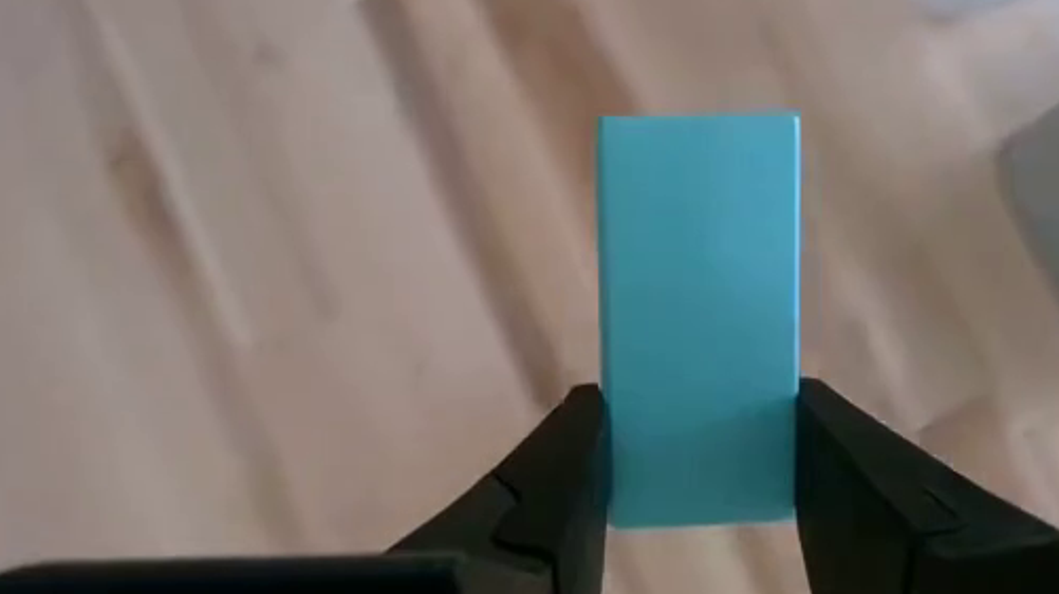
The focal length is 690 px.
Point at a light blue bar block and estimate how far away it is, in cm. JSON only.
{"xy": [700, 305], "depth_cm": 9.6}
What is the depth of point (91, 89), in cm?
24.5
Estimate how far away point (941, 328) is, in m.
0.28
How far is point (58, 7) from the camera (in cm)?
24.8
